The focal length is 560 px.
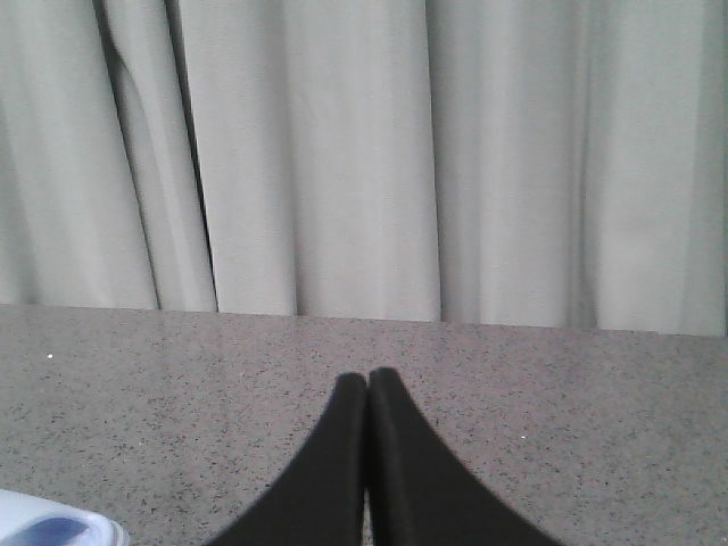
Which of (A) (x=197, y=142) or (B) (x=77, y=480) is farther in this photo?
(A) (x=197, y=142)

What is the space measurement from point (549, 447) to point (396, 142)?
0.32 m

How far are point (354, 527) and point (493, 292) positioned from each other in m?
0.57

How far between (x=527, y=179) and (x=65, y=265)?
557 mm

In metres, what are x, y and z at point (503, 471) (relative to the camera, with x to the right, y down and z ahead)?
(0.094, 0.147, 0.392)

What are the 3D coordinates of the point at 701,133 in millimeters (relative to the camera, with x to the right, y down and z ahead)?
(311, -119, 525)

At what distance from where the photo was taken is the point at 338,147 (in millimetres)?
605

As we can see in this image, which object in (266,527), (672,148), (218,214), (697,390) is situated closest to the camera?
(266,527)

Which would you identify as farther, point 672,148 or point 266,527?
point 672,148

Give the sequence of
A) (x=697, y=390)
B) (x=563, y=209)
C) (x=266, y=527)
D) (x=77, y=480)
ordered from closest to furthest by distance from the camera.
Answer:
(x=266, y=527), (x=77, y=480), (x=697, y=390), (x=563, y=209)

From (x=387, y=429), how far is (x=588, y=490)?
0.34 m

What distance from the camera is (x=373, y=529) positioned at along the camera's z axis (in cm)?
9.9

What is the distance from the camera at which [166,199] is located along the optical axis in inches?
24.87

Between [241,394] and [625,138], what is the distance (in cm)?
43.7

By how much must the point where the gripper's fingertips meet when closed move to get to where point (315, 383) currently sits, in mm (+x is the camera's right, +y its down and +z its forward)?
(-49, 80, 389)

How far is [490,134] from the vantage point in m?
0.56

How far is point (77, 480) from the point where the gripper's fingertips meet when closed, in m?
0.36

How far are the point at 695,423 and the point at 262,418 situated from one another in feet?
1.13

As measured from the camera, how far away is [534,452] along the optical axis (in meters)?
0.41

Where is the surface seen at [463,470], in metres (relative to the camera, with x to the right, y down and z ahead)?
(0.013, 0.029, 0.078)

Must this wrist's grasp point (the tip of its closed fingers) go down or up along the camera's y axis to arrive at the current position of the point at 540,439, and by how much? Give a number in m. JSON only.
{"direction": "down", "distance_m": 0.103}

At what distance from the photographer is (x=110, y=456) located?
417 millimetres

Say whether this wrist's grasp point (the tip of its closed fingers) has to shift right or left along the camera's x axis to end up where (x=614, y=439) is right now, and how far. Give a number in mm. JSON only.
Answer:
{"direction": "right", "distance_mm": 185}

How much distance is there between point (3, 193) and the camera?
2.208 feet

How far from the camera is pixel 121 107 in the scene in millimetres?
623

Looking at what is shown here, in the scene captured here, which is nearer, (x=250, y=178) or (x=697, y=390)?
(x=697, y=390)

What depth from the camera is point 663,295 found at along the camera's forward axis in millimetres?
579
